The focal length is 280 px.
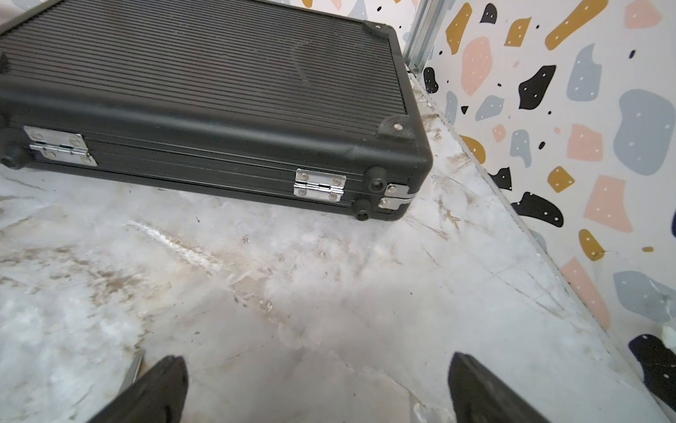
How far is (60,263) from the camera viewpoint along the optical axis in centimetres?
15.0

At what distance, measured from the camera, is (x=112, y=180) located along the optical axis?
7.45 inches

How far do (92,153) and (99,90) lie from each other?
0.120ft

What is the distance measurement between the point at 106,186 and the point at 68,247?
0.154ft

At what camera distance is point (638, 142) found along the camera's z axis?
22.1 centimetres

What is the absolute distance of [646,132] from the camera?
0.217 m

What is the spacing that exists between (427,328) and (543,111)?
0.779ft

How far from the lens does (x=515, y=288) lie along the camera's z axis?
212 mm

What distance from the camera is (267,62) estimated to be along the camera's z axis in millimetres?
204

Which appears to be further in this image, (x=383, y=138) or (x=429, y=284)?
(x=429, y=284)

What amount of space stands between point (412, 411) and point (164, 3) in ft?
1.104

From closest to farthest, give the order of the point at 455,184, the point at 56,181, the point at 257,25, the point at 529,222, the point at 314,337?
the point at 314,337 < the point at 56,181 < the point at 257,25 < the point at 455,184 < the point at 529,222

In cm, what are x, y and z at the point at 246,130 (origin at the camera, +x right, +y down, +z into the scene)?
(-5.3, -4.4, 15.8)

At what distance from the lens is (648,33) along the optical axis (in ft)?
0.694

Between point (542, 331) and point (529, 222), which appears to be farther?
point (529, 222)

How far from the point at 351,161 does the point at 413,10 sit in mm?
346

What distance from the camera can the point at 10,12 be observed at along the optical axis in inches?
11.64

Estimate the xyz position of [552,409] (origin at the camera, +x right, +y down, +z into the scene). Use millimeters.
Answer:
(120, 104, 165)

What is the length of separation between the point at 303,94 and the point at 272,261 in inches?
4.20

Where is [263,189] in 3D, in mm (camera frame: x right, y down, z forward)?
(-51, -14, 184)

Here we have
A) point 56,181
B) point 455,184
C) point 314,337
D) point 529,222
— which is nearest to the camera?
point 314,337

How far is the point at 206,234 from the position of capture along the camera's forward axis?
7.11 inches
